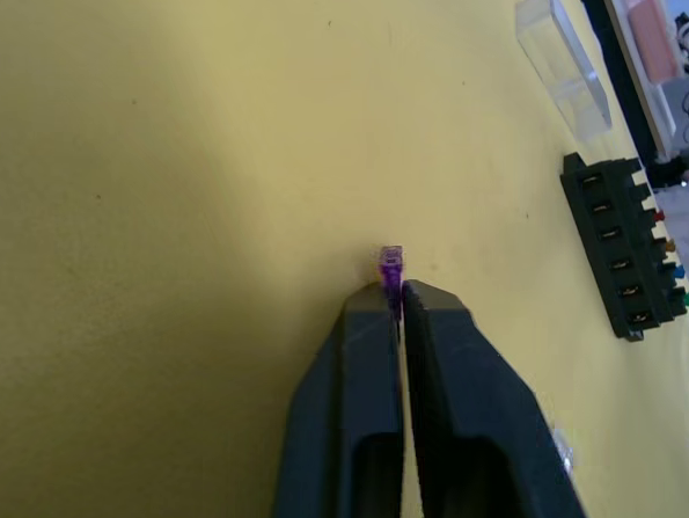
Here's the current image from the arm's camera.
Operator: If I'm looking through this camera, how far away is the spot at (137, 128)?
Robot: roughly 2.9 in
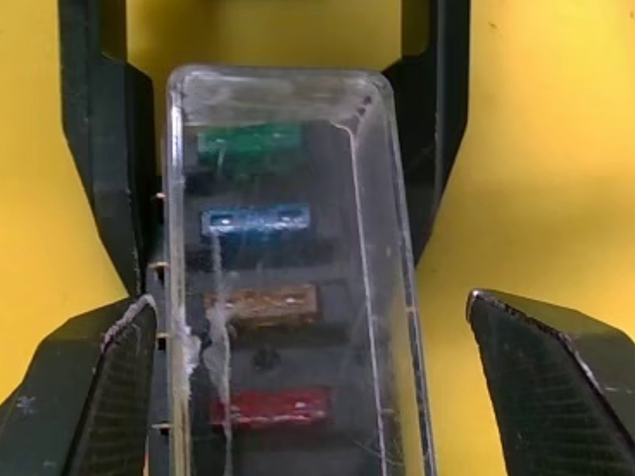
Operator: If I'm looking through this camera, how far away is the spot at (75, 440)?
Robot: roughly 2.4 in
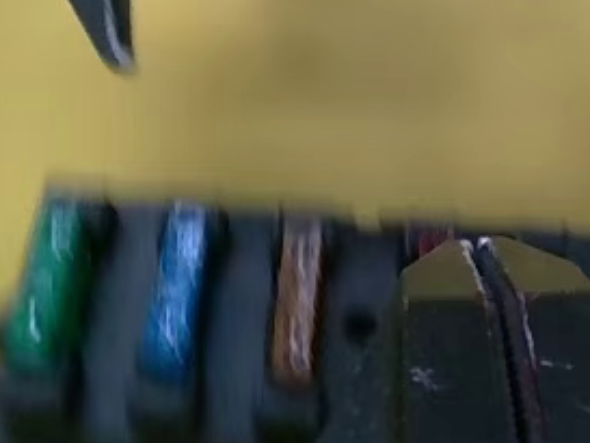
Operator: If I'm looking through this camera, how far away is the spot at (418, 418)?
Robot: roughly 2.4 in
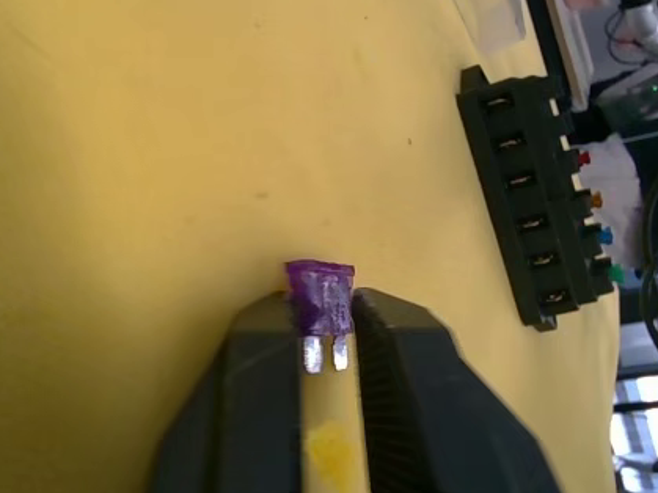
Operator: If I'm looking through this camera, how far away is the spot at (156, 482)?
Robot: roughly 2.5 in
